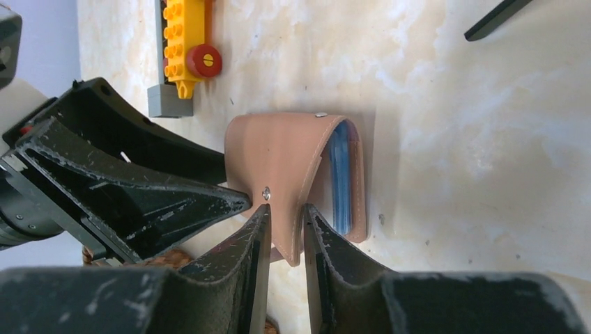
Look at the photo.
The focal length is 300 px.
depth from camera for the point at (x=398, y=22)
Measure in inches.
Approximately 5.8 in.
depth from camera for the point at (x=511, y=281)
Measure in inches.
Approximately 1.3 in.
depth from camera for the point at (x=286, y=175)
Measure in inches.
Approximately 6.4 in.
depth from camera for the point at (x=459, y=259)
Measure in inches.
Approximately 5.4 in.
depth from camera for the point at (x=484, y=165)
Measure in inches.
Approximately 5.0 in.
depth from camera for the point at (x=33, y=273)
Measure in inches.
Approximately 1.3 in.
